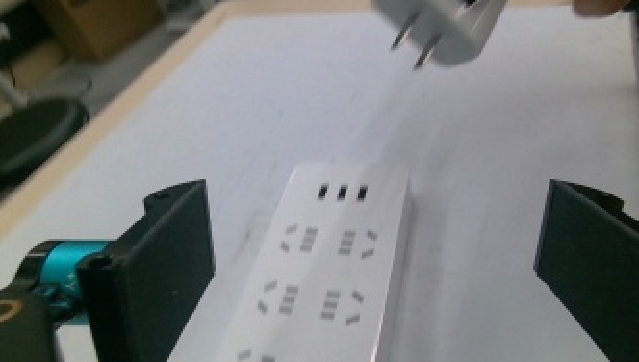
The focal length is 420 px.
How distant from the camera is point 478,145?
328 millimetres

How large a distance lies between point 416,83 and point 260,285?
10.06 inches

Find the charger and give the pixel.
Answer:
(434, 12)

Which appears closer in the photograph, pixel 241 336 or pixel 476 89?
pixel 241 336

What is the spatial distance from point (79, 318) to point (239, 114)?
0.377m

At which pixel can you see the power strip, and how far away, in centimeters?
(318, 293), 23.6 centimeters

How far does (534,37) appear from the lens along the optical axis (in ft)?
1.356

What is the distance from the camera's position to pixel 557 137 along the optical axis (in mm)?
314

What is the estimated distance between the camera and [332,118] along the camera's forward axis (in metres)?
0.396

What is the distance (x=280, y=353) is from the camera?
0.709 ft

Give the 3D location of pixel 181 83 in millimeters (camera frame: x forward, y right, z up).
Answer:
(515, -165, 117)

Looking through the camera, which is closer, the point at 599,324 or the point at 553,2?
the point at 599,324

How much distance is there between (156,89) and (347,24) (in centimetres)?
24.7

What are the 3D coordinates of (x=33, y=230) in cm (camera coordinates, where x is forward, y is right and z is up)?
(38.6, -25.9, -4.5)

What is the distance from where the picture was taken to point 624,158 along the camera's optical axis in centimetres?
28.6

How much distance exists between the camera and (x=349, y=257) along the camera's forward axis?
0.248 meters

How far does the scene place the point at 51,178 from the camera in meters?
0.442

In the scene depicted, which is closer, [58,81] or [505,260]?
[505,260]

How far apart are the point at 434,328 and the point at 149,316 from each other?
0.197 metres
